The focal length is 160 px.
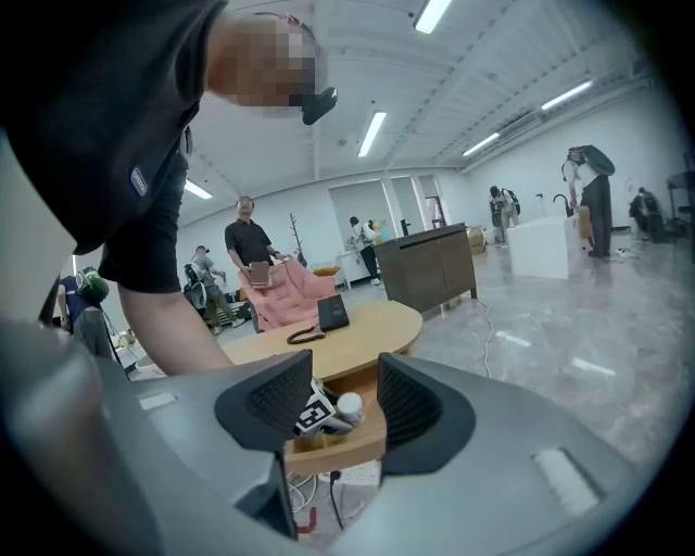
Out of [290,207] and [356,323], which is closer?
[356,323]

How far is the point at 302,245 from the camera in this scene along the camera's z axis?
12.036ft

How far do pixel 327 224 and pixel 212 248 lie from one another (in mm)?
2849

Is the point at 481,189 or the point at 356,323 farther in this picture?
the point at 481,189

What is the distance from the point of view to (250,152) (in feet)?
7.12

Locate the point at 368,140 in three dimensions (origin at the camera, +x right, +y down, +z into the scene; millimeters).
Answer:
(400, -2223, 2318)

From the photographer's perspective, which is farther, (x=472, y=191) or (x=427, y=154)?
(x=472, y=191)

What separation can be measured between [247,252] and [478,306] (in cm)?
220.6

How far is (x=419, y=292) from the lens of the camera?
1214 millimetres

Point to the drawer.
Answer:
(348, 446)

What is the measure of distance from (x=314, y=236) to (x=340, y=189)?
1393 mm

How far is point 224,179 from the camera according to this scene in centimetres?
252.7

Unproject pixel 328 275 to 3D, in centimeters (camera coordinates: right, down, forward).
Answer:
(-31.2, 5.2, 310.1)

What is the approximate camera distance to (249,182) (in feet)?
10.01

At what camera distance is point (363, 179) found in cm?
395.0

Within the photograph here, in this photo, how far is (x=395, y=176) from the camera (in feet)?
13.46

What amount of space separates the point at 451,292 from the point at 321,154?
3.35 meters

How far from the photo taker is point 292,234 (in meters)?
3.63
